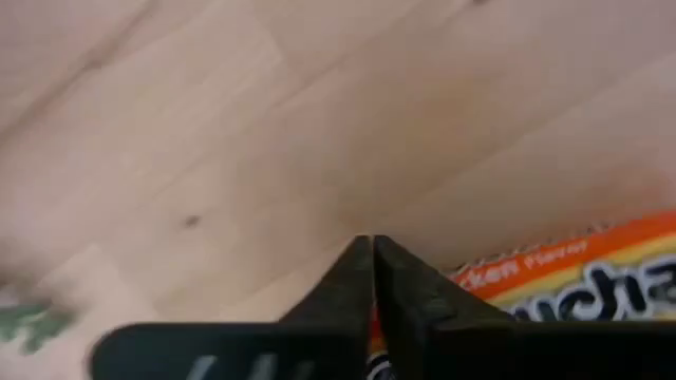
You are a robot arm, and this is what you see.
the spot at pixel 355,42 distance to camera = 9.4 centimetres.
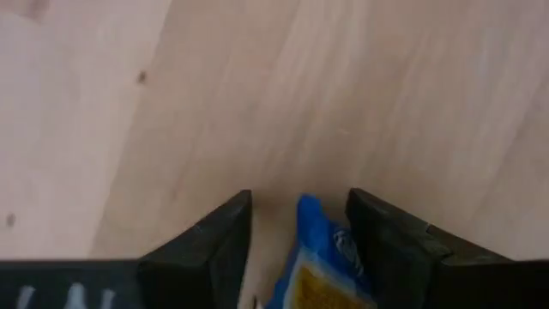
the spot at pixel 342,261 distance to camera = 8.5 centimetres.
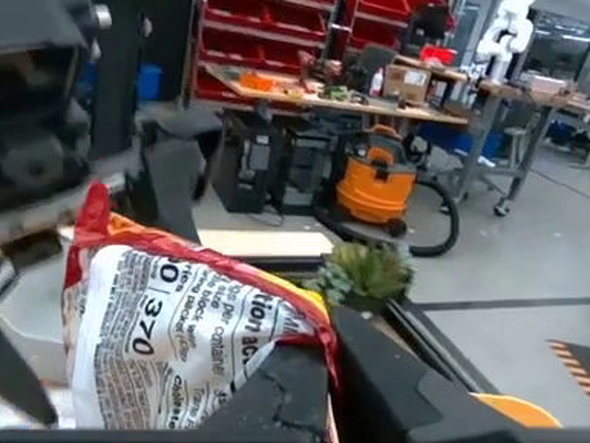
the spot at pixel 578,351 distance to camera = 239.4 centimetres.
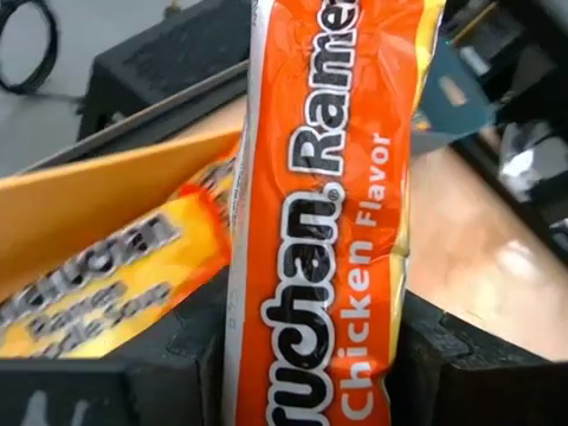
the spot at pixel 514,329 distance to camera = 39.5 centimetres.
